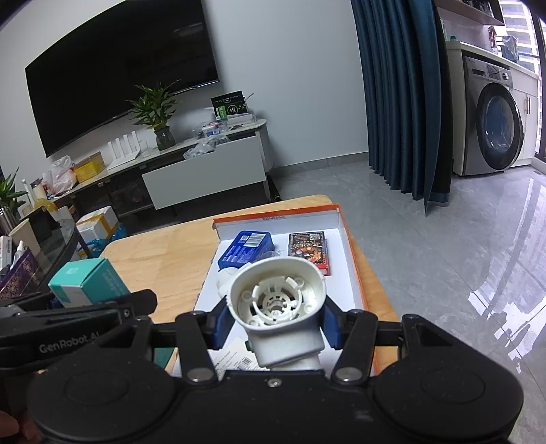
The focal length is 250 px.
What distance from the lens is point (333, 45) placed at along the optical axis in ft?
3.990

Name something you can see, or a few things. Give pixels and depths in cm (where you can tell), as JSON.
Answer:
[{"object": "bandage box", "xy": [89, 282], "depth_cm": 12.5}, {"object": "paper label", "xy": [235, 359], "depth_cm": 24.0}, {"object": "glass side table", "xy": [52, 249]}, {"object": "blue box", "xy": [247, 251], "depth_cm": 37.9}, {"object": "dark printed card box", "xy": [309, 248], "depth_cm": 38.0}, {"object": "tray", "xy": [345, 246]}]

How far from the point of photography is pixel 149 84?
117.3 cm

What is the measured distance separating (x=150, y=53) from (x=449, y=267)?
1.862m

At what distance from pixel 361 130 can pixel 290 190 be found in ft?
2.258

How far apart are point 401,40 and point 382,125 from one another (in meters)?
0.546

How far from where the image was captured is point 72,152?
1.320m

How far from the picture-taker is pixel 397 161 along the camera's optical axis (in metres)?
1.229

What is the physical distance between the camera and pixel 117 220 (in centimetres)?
127.7

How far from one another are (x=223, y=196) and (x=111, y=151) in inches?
33.46

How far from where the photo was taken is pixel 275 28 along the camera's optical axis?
113.4 cm

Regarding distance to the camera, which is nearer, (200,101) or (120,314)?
(120,314)

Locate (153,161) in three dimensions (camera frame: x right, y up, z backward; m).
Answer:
(-0.647, 0.419, -1.202)

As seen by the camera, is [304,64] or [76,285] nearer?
[76,285]

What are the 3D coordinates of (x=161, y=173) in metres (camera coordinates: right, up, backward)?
(-0.549, 0.321, -1.120)

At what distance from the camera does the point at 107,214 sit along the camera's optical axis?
1.186 m

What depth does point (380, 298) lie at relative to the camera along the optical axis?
0.285 meters

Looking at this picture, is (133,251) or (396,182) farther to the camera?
(396,182)
